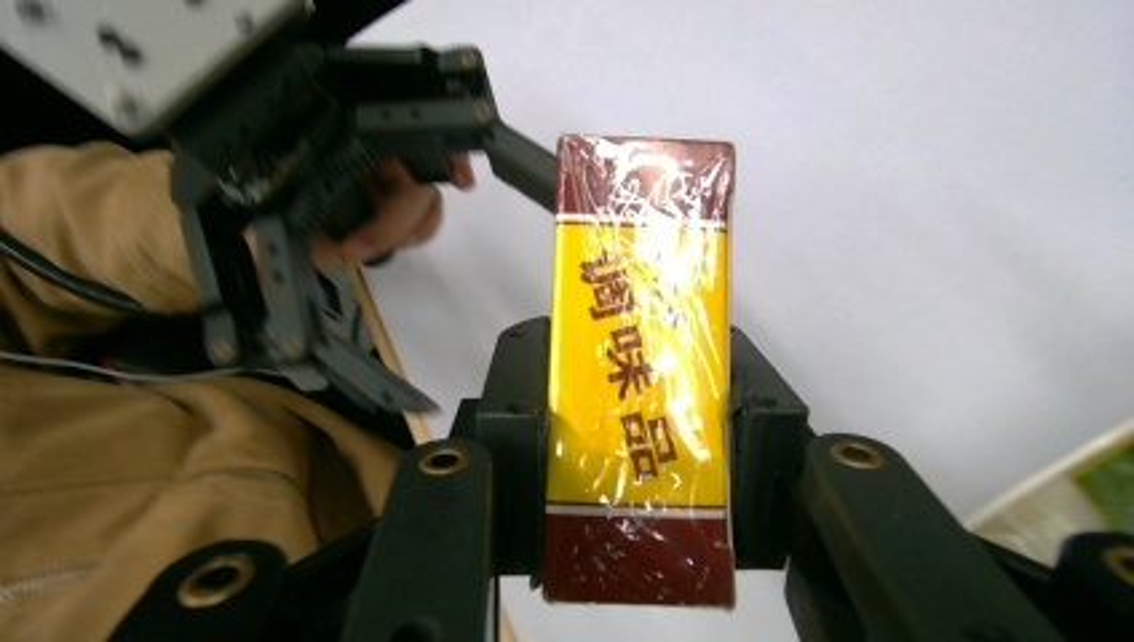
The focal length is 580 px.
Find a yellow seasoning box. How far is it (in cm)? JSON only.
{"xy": [635, 539], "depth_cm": 7.8}
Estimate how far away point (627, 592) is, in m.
0.077
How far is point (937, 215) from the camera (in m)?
0.301
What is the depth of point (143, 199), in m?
0.325
